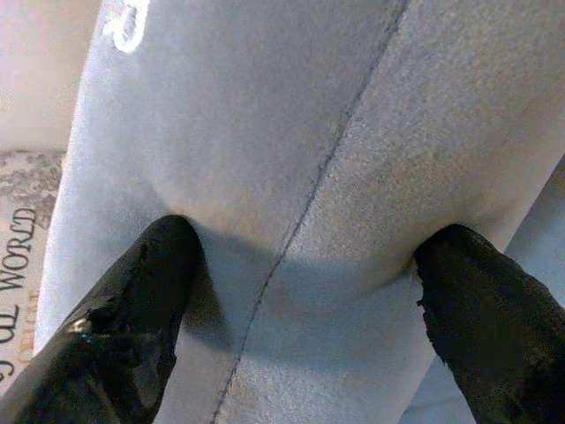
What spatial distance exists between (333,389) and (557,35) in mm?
97

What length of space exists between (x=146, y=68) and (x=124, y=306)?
0.192 ft

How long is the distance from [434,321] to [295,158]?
0.168 ft

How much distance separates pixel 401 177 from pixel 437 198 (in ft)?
0.038

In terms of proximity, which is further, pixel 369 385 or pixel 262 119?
pixel 369 385

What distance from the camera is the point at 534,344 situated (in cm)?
6.1

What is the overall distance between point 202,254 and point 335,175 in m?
0.041

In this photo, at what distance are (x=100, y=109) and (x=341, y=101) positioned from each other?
0.070m

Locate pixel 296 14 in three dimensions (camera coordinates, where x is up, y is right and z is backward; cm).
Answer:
(3.7, 0.3, -6.8)

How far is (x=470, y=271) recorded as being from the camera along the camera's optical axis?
0.249ft

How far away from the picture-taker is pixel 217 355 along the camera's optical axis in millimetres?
96

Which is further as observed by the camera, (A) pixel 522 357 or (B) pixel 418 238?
(B) pixel 418 238

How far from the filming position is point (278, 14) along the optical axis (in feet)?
0.228

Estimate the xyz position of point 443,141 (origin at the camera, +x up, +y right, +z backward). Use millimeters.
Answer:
(13, 33, -71)

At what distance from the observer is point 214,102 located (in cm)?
8.0

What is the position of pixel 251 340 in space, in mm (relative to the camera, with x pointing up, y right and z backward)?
(-35, -8, -94)

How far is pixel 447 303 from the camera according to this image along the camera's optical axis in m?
0.080

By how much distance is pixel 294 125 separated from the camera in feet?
0.240

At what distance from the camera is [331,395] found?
0.100 m

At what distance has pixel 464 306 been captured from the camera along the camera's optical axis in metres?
0.076
